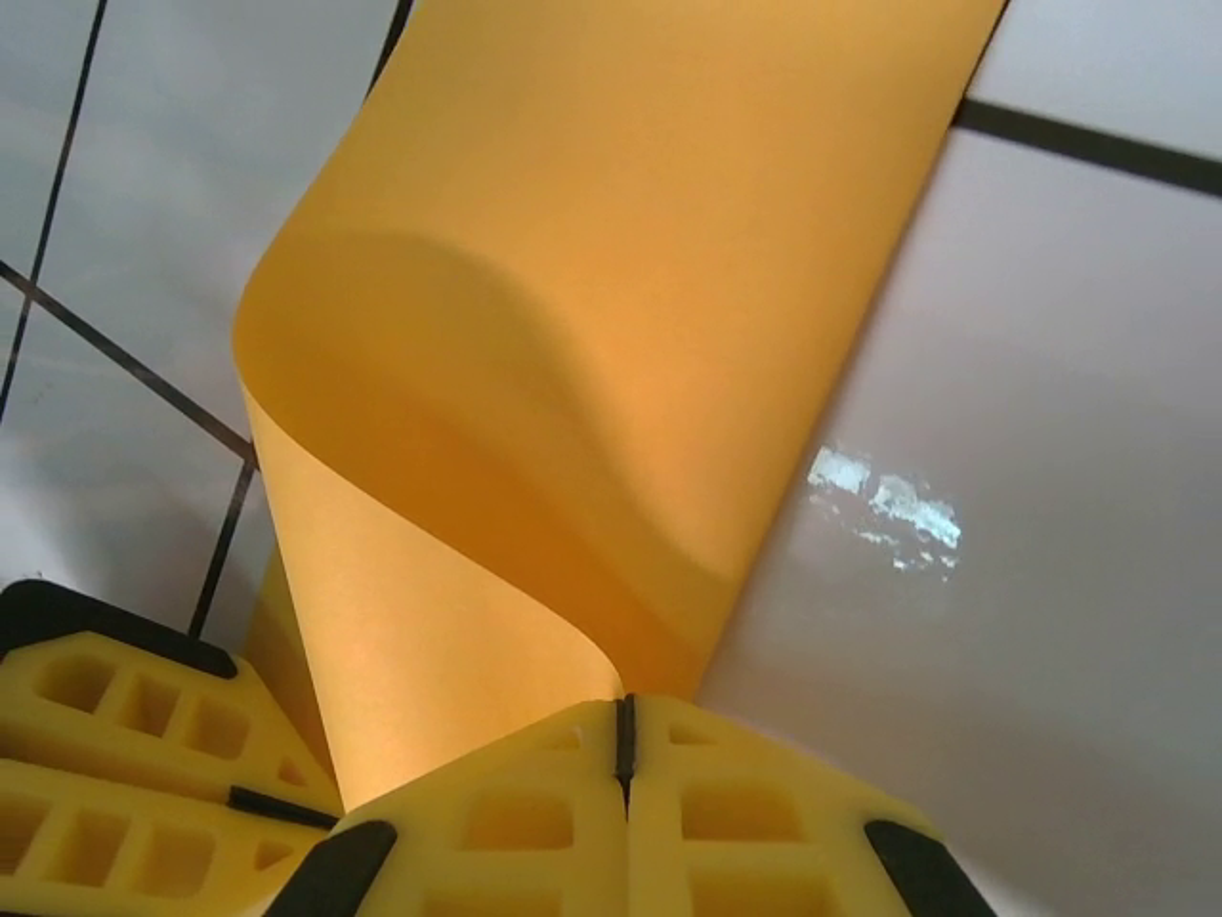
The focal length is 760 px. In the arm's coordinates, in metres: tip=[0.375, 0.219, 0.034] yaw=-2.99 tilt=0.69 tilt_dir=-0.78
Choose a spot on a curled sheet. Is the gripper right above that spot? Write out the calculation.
Curled sheet: pixel (548, 323)
Spot straight below the gripper: (694, 702)
Gap right in the picture ≈ -0.011 m
Gap up in the picture ≈ 0.054 m
Picture right, in the arm's axes = (cos(yaw), sin(yaw)) = (cos(-2.99), sin(-2.99)) = (-0.989, -0.151)
Picture up, in the arm's axes = (-sin(yaw), cos(yaw)) = (0.151, -0.989)
Move = gap right × picture right + gap up × picture up = -0.011 × (-0.989, -0.151) + 0.054 × (0.151, -0.989) = (0.019, -0.052) m
Target = tip + move = (0.375, 0.219) + (0.019, -0.052) = (0.394, 0.167) m
Length of the move = √(0.019² + (-0.052)²) = 0.055 m
Lined up (within 0.02 m)? 0.055 ≥ 0.02, so no
